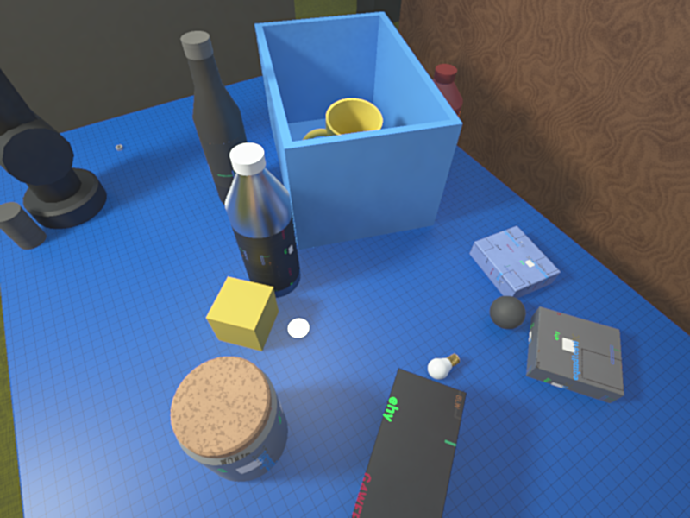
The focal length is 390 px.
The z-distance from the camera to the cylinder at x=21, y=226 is 514 mm.
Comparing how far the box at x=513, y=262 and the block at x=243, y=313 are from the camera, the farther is the box.
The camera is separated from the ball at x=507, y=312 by 449 mm.
